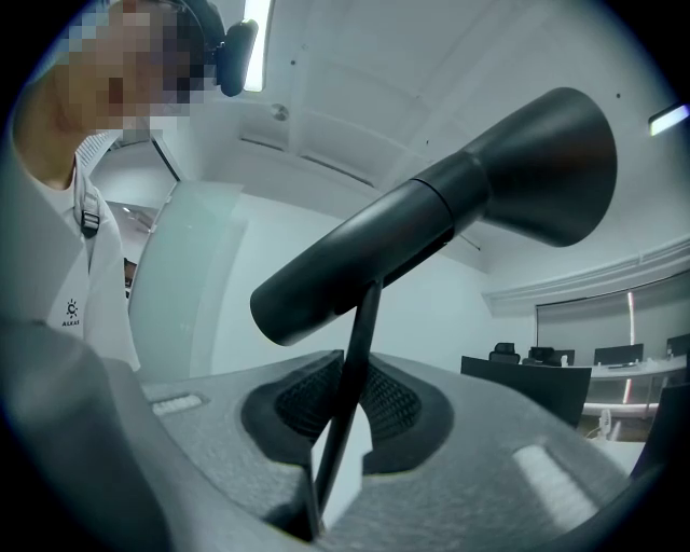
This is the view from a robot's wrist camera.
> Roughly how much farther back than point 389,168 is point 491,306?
0.47 metres
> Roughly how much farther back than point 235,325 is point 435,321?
0.70 metres
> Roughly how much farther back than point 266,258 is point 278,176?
0.37 metres
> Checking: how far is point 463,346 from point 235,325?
3.02 metres
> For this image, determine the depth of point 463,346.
2.08 metres
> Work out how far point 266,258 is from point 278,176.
1.25 metres
